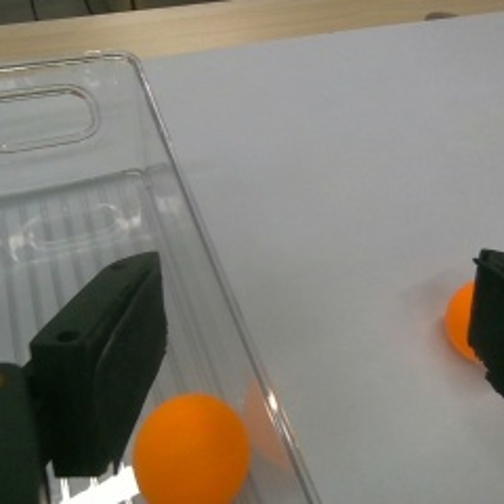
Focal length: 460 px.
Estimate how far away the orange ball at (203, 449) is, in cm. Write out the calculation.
Actual size ≈ 3.8 cm
Edge pixels: (135, 449), (248, 449)
Size in the image = 248 - 135 = 113 px
Depth = focal length · actual size / size in the image = 460 · 3.8 / 113 = 15.5 cm
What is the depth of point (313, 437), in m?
0.191
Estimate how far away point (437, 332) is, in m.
0.227
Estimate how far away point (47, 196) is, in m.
0.243
